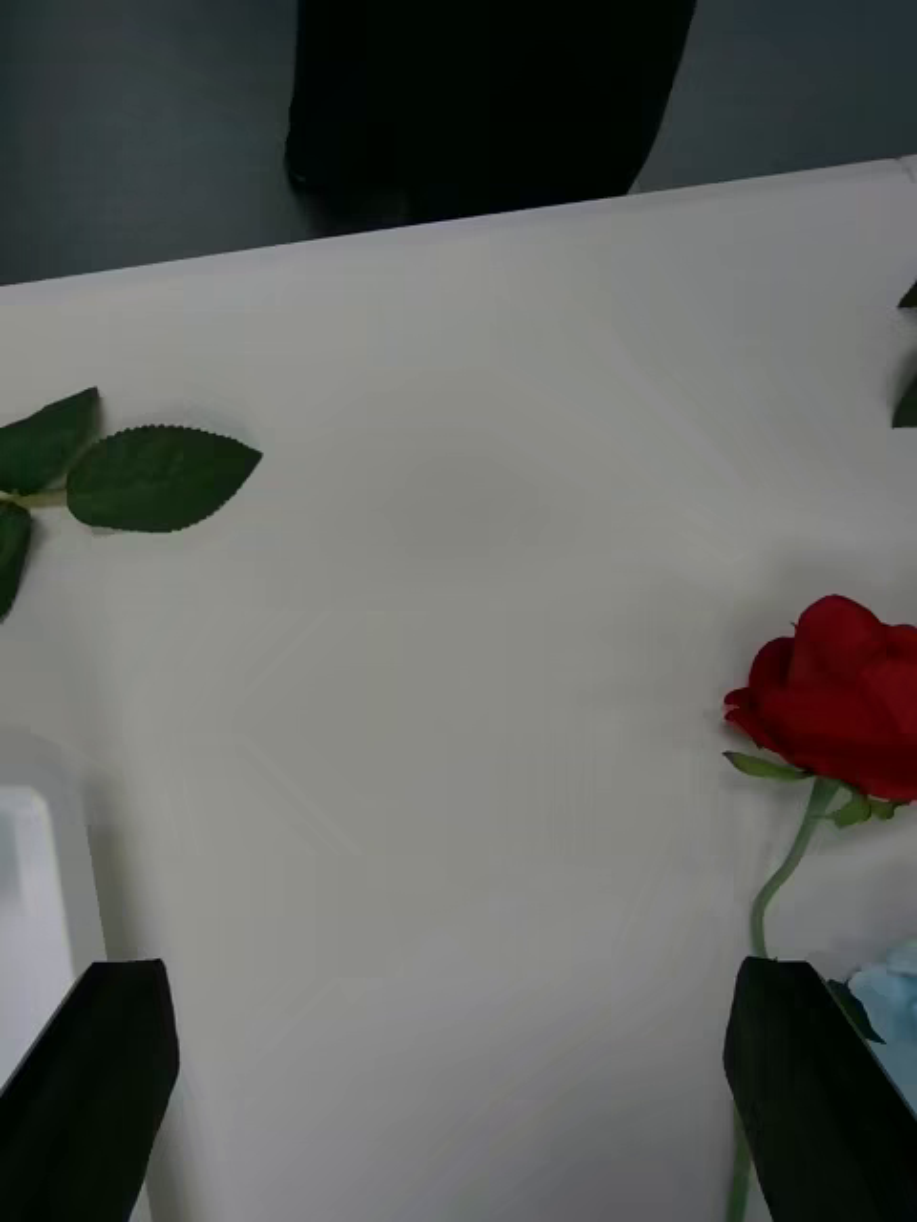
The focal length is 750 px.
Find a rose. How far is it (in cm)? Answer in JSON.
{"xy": [841, 697], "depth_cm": 26.7}
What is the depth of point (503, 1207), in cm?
27.2
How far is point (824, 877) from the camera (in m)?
0.311
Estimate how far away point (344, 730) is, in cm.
29.7
